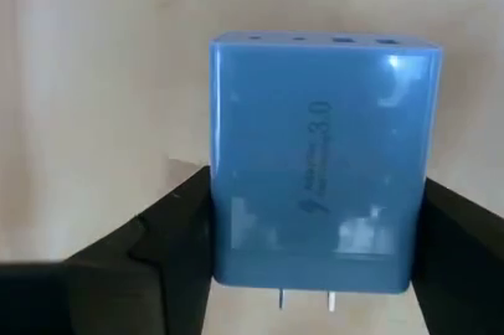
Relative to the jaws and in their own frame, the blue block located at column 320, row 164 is 0.0 cm right, 1.8 cm up and 2.3 cm back.
